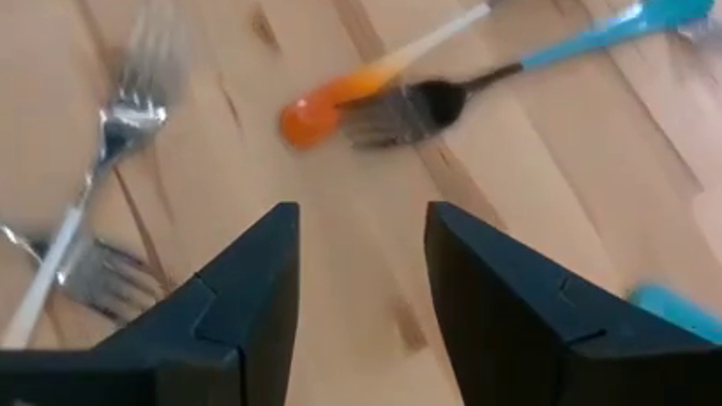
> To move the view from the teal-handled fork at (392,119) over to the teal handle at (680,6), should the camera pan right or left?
right
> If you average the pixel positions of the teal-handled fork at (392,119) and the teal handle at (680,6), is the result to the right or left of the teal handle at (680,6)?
left
